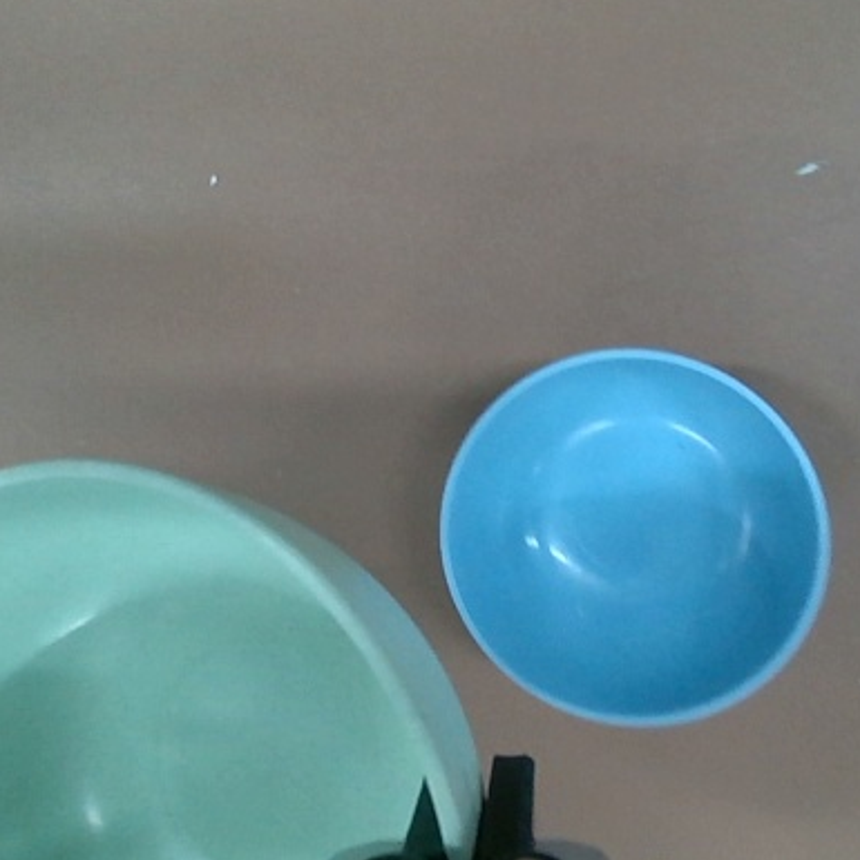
> How far does the camera sit from the green bowl at 112,686? Give it in inches.
The green bowl at 112,686 sits about 6.9 in away.
> Determine the physical width of the blue bowl at 637,519. Give it in inches.
Just about 5.1 in.
> From this vantage point, how far off is the blue bowl at 637,519? Give it in inches.
13.2 in.
